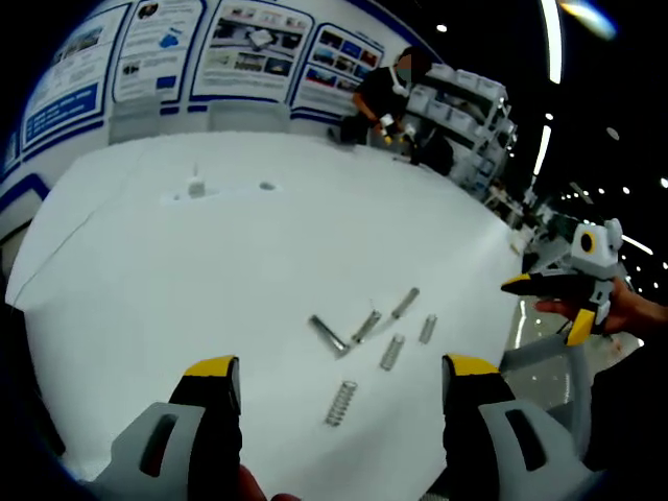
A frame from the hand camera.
Need depth of point [327, 164] from the camera. roughly 29.5 inches
How far back from the lens is point [328, 73]? roughly 68.6 inches
Depth of point [300, 325] from the viewer? roughly 9.9 inches
How far away from the viewer does point [195, 183] sit? roughly 13.3 inches
